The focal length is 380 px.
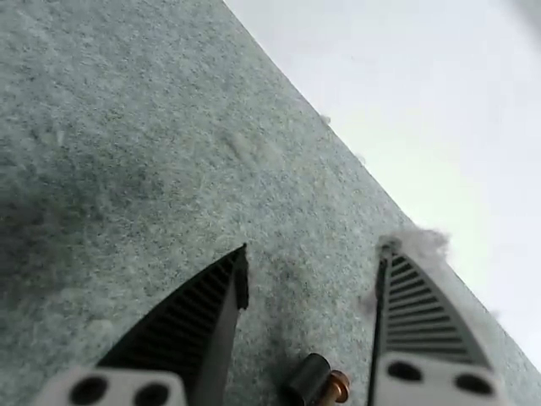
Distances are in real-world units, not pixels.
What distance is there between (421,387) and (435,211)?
41.8cm

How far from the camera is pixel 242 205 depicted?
270mm

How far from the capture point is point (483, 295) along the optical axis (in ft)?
1.596

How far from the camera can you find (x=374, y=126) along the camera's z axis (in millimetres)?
430

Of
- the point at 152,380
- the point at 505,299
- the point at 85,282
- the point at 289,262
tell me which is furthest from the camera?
the point at 505,299

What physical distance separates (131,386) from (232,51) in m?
0.355

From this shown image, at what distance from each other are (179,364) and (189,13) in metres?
0.347

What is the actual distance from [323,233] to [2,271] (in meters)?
0.229

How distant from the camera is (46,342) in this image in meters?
0.151

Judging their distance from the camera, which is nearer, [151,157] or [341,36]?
[151,157]

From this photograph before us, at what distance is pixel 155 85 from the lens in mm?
272

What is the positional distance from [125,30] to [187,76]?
5.3 cm

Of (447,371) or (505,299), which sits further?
(505,299)

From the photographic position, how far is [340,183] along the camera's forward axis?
1.286 ft

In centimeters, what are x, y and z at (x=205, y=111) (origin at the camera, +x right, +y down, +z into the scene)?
(-5.0, -7.2, 29.7)

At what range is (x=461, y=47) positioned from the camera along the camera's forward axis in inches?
14.48

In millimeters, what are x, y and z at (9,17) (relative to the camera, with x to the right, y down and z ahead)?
(-148, -106, 214)

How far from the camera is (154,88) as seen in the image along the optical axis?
269mm

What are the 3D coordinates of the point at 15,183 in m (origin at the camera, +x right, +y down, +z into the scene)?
(-0.115, -0.009, 0.173)

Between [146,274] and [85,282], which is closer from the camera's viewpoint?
[85,282]

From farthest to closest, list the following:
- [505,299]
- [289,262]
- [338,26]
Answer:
[505,299] > [338,26] > [289,262]

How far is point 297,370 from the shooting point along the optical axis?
0.222 metres

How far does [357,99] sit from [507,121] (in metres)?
0.150
